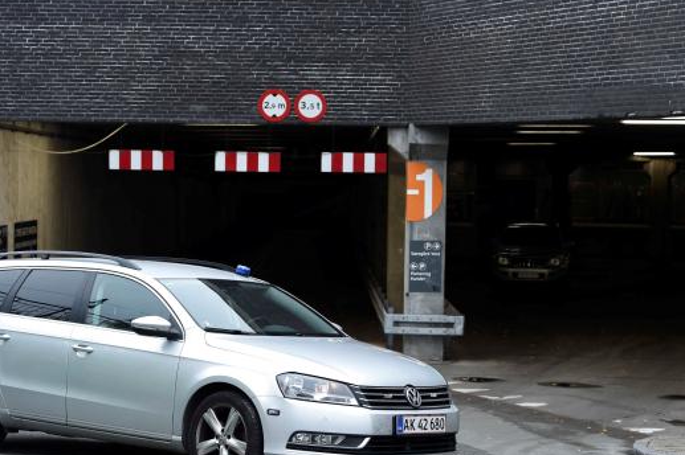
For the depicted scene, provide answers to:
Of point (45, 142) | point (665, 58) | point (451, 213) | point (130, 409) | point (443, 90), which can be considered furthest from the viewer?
point (451, 213)

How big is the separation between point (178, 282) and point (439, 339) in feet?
41.1

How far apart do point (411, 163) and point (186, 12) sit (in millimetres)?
4400

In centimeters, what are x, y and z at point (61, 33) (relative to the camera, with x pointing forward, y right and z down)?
(2220, -455, -315)

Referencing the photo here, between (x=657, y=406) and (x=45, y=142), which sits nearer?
(x=657, y=406)

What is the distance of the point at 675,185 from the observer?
4791 centimetres

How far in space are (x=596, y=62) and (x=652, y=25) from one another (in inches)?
45.4

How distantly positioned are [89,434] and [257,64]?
1278 cm

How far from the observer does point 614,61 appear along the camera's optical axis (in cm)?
1785

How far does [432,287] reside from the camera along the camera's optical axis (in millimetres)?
22440

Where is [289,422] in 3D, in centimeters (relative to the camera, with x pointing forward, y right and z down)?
(896, -35, 129)

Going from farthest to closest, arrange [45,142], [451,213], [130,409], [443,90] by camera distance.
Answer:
[451,213], [45,142], [443,90], [130,409]

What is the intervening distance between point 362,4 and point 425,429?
45.0 feet

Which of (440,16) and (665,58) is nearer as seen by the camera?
(665,58)

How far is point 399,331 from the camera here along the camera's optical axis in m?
21.9

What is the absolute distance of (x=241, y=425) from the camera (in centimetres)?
917

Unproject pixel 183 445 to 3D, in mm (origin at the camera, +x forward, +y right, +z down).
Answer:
(9456, -1105, 1514)

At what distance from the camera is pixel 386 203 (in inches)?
1149

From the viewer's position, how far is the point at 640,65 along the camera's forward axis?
57.0ft

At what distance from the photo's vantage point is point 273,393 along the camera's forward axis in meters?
9.03

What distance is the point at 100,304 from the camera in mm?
10340

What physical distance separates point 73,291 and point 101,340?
658 millimetres

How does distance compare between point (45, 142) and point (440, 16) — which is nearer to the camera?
point (440, 16)
